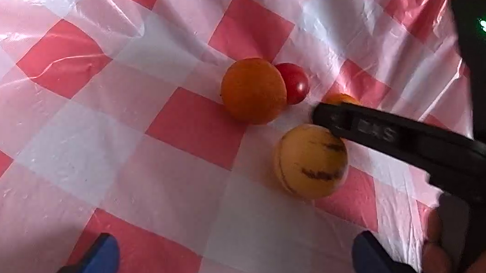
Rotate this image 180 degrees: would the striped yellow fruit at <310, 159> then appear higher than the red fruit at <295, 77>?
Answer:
yes
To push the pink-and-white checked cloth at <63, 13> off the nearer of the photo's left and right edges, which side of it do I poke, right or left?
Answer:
right
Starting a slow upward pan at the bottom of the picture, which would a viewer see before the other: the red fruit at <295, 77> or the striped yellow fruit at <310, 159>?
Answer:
the striped yellow fruit
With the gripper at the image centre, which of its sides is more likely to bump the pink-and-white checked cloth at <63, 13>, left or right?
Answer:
left
